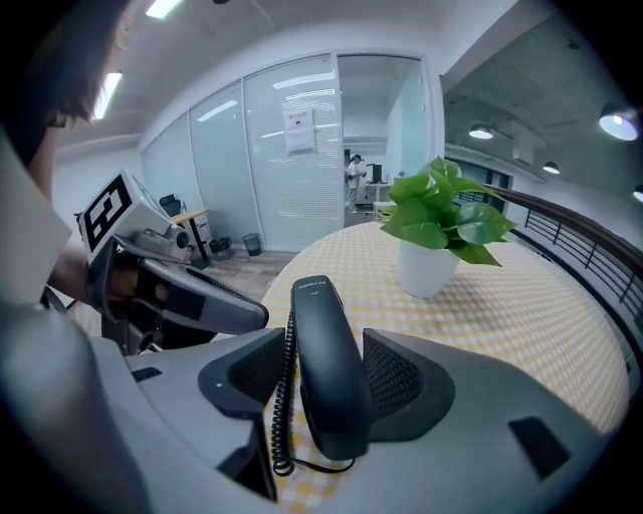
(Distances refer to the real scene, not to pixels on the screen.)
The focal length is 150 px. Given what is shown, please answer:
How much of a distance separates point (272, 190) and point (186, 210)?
4.942 ft

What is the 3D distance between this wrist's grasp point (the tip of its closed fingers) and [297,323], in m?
0.04

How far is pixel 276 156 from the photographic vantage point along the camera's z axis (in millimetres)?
1511

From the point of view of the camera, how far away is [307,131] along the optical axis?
1319 millimetres

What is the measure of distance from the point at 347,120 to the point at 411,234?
15.126ft

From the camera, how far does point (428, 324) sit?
17.2cm

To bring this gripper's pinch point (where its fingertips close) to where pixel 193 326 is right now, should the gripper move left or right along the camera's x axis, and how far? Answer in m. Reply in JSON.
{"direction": "left", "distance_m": 0.079}

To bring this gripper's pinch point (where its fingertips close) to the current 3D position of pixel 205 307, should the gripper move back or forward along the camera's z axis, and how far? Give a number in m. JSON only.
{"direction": "back", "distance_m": 0.020}

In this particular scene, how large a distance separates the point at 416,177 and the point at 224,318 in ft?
0.75

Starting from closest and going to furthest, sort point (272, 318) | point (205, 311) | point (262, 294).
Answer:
point (205, 311) → point (272, 318) → point (262, 294)

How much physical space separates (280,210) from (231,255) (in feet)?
3.57

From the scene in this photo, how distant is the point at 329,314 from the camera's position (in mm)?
144

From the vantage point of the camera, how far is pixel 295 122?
129.2 centimetres

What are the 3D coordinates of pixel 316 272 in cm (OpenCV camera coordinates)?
(-0.5, 3.5, 30.3)

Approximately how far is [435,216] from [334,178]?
5.213 feet

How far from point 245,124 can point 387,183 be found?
3.29m

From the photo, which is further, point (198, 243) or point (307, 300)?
point (198, 243)

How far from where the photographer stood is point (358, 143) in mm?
3560

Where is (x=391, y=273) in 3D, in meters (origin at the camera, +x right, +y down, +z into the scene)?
(0.142, 0.036, 0.282)

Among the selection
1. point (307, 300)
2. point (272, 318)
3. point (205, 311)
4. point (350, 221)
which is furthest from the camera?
point (350, 221)

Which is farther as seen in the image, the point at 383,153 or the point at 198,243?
the point at 383,153

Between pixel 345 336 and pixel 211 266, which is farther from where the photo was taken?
pixel 211 266

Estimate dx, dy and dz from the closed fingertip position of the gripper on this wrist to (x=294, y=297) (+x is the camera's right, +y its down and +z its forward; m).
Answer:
(-0.021, -0.005, 0.060)

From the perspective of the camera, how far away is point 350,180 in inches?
139.81

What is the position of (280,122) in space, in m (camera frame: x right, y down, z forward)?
(-0.422, -1.447, 1.311)

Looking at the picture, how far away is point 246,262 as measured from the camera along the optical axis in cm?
195.5

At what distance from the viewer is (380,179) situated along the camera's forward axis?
10.945 ft
